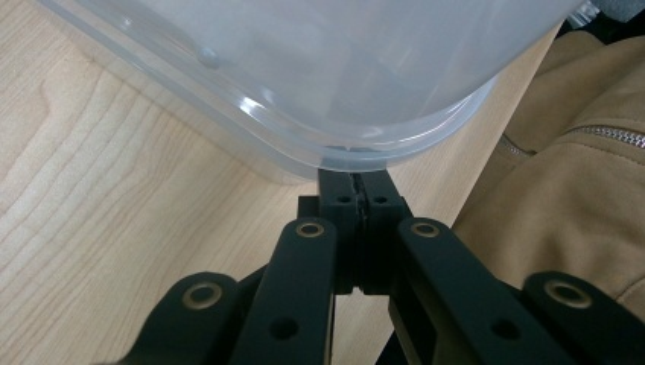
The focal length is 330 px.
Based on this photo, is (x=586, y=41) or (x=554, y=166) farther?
(x=586, y=41)

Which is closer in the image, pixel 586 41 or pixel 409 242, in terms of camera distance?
pixel 409 242

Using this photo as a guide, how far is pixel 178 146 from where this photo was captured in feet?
0.646

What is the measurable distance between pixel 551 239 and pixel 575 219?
0.062ft

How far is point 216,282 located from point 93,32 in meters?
0.200

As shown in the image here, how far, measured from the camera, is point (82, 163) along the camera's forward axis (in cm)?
18.5

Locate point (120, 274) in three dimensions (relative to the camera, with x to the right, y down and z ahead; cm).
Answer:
(-11.3, 5.3, 18.5)

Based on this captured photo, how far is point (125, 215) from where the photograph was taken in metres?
0.188

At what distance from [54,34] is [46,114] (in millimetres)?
47

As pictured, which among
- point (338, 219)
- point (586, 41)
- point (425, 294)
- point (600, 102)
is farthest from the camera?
point (586, 41)

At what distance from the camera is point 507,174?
0.878ft

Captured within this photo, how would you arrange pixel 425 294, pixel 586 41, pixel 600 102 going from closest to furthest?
1. pixel 425 294
2. pixel 600 102
3. pixel 586 41

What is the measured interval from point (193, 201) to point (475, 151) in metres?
0.200

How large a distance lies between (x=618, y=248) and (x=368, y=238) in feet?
0.645

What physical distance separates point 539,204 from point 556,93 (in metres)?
0.120

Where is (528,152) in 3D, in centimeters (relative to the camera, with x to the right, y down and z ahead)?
(17.6, -2.4, 27.7)

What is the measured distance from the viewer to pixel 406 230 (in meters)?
0.077

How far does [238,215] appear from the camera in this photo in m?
0.202

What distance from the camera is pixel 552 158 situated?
22.7 centimetres

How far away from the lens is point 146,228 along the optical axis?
190 millimetres

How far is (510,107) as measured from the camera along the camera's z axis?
25.4 centimetres

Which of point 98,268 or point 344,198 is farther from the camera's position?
point 98,268

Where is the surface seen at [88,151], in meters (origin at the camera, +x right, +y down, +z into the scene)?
(-0.132, -0.017, 0.186)
